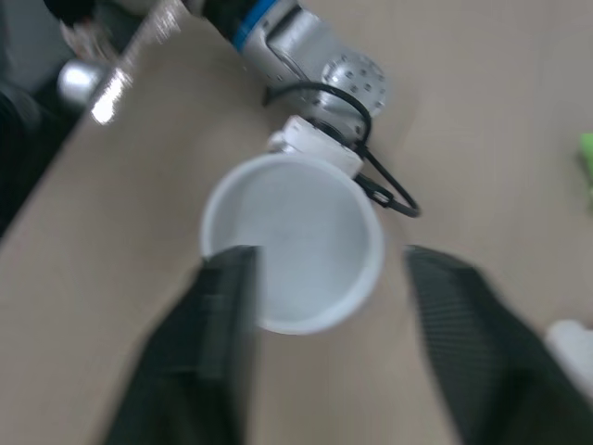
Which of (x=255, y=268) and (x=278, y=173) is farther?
(x=278, y=173)

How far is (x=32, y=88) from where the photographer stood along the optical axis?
417mm

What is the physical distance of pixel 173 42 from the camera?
30.4cm

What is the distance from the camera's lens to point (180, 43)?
306 millimetres

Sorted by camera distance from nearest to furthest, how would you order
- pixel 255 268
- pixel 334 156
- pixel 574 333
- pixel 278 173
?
pixel 255 268 < pixel 278 173 < pixel 334 156 < pixel 574 333

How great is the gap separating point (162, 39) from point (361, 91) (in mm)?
173

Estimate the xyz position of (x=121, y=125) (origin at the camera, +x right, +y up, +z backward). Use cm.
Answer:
(-13.5, 7.6, -27.7)

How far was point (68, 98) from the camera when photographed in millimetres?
409

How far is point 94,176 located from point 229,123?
110 millimetres

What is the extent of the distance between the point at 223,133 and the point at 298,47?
0.291 ft

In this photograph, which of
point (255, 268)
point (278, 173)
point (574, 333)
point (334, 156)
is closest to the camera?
point (255, 268)

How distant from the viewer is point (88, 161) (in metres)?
0.27

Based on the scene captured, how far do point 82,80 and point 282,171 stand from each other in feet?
1.33

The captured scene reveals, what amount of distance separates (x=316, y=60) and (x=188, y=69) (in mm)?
112

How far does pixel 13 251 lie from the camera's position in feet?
0.78

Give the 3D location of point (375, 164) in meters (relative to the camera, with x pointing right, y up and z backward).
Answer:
(0.068, 0.052, -0.319)

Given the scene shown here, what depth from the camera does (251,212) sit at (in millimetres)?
134

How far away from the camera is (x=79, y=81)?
0.41 metres

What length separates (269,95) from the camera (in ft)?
0.96

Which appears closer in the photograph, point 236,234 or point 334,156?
point 236,234

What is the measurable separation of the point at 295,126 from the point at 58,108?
12.83 inches

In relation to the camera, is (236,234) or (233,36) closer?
(236,234)

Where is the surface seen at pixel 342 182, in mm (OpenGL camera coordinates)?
(16, 15, -129)
